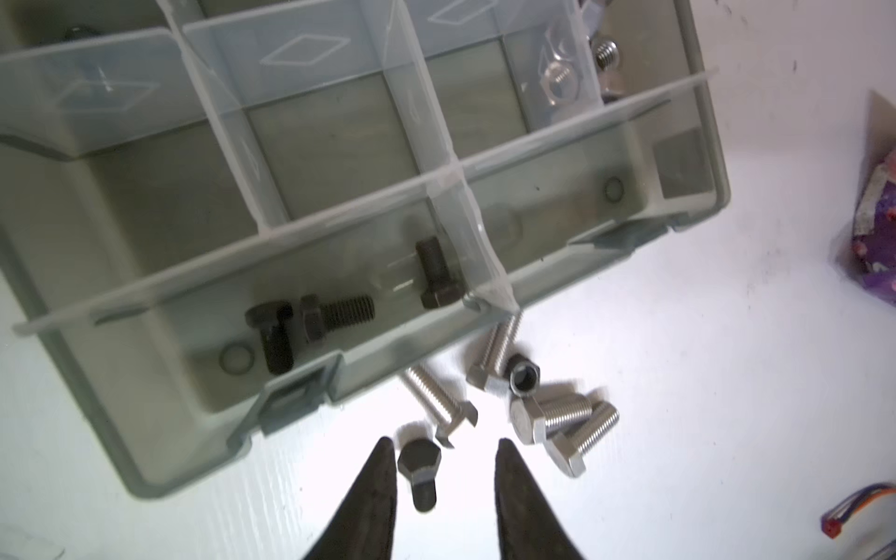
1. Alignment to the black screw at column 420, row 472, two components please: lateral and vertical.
left 14 millimetres; down 71 millimetres
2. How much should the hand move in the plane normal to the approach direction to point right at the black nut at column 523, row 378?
right 48 millimetres; down 52 millimetres
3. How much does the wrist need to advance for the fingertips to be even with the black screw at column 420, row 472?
41 millimetres
